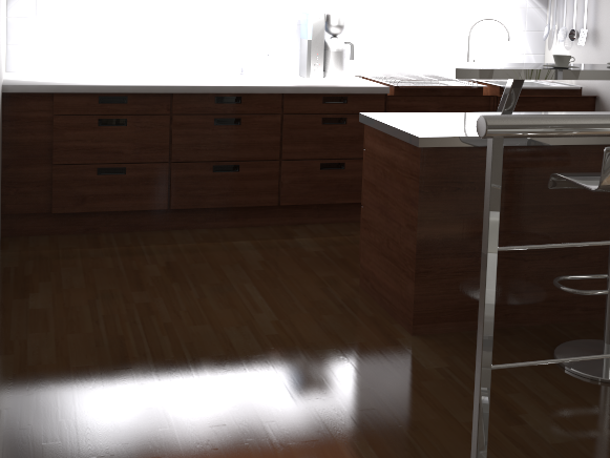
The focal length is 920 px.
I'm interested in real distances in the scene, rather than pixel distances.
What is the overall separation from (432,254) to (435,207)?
188mm

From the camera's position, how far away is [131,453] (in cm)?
279

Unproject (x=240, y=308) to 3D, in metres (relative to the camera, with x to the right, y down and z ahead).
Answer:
(-0.27, 0.32, 3.97)

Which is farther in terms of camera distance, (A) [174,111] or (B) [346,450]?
(A) [174,111]

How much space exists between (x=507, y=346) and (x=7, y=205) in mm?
2657

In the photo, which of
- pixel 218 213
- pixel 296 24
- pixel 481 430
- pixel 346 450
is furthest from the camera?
pixel 296 24

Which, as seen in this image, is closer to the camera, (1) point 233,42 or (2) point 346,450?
(2) point 346,450

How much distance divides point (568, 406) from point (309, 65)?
292 centimetres

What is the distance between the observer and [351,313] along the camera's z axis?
13.0 feet

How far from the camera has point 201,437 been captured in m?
2.89

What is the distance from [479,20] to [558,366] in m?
2.84

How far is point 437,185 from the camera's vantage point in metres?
3.60

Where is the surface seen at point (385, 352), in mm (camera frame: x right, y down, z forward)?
(303, 450, 3561)

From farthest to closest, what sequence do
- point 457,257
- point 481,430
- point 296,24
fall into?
point 296,24 > point 457,257 > point 481,430

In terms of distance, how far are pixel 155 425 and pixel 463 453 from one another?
924mm

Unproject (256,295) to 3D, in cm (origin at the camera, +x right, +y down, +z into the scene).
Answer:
(-21, 28, 413)

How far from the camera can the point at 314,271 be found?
449 centimetres

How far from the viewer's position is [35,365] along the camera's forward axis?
3356 mm

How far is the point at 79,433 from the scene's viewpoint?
289 centimetres

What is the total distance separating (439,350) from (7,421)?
1551 mm

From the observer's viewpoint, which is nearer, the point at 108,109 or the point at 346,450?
the point at 346,450

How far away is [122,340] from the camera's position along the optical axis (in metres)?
3.59

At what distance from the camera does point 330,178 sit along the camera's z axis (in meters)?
5.28
